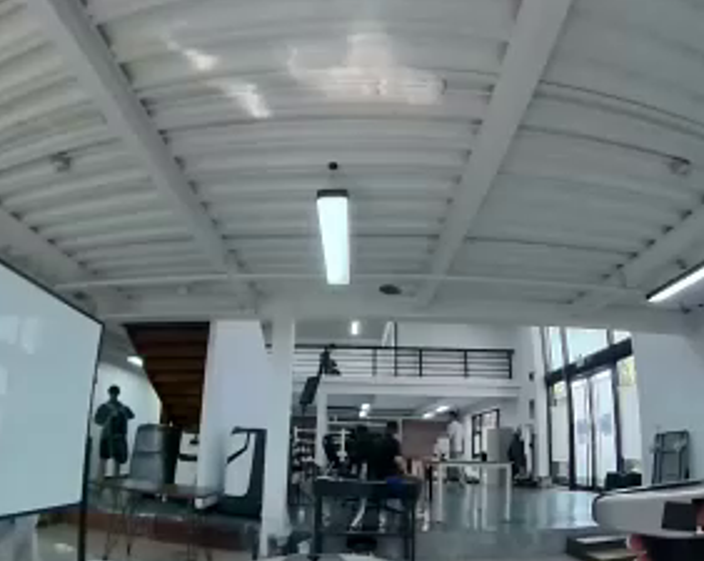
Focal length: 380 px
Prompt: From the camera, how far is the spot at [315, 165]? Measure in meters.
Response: 2.510

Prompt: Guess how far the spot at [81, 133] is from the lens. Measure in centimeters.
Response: 202.7

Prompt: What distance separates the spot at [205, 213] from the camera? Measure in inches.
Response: 114.4

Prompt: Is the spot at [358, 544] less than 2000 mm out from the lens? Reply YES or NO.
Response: NO

